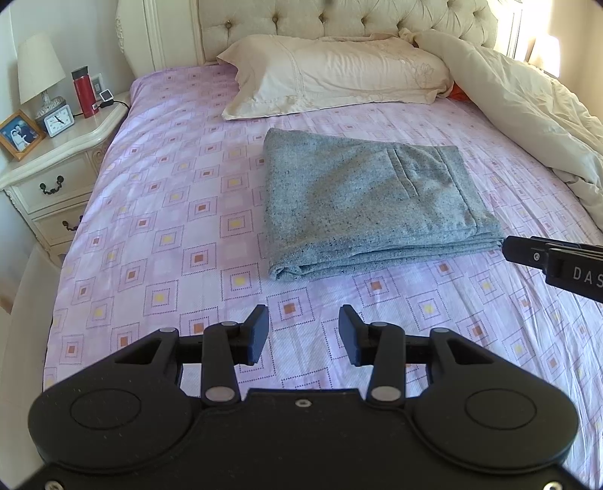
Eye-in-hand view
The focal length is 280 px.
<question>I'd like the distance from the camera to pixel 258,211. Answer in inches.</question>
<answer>Its depth is about 13 in.</answer>
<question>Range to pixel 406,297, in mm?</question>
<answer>The camera is 256 mm from pixel 406,297.</answer>
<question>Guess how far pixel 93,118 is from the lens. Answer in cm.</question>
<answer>64 cm, roughly.</answer>
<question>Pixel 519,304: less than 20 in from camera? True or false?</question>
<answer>True</answer>
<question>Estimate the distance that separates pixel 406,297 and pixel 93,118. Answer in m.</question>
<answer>About 0.98 m.</answer>
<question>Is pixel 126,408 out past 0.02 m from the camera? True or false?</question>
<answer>True</answer>
